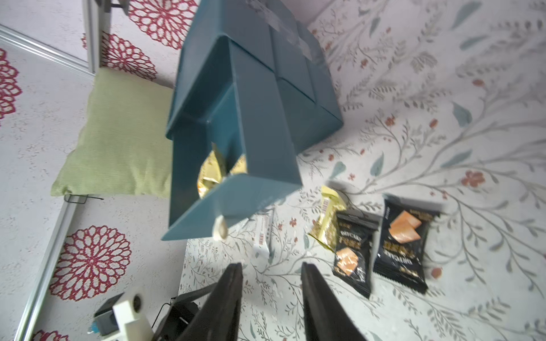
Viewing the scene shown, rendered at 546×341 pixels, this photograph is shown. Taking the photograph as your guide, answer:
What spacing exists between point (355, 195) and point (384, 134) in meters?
0.088

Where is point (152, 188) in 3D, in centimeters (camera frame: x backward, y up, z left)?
(-60.2, -6.2, 37.4)

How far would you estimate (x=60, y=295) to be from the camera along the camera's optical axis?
1.886ft

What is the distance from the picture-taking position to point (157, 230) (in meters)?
0.764

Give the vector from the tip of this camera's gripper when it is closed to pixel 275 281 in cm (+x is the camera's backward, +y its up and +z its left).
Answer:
(-26.2, -15.0, -0.8)

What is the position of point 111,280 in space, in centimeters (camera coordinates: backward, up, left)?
(-65.1, -36.2, 54.6)

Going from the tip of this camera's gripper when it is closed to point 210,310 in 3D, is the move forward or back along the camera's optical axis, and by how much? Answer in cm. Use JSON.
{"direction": "back", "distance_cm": 3.0}

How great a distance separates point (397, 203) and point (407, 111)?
11.2 centimetres

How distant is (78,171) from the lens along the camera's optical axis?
51.9 cm

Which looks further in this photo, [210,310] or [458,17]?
[458,17]

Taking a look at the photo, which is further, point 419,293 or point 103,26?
point 103,26

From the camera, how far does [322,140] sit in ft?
1.141

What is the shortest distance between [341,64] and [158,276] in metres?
0.897

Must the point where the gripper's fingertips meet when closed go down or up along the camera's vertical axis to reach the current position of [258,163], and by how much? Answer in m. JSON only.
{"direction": "up", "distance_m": 0.053}

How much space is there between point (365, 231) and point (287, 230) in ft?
0.497

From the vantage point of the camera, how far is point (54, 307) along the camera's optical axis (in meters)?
0.563

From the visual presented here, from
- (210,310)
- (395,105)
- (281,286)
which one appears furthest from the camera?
(281,286)

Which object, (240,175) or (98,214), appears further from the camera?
(98,214)

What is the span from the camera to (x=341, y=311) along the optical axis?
0.215 ft

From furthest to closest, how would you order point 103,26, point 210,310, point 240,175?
point 103,26 > point 240,175 > point 210,310

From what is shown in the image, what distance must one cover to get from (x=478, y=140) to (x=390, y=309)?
19.6cm

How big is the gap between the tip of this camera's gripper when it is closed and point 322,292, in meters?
0.030

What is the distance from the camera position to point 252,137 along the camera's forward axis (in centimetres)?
14.1

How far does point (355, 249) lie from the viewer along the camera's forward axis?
247 millimetres

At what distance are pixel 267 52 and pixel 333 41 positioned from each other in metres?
0.232

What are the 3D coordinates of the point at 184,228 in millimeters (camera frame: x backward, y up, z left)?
(-204, -61, 93)

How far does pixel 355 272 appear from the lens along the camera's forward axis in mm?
245
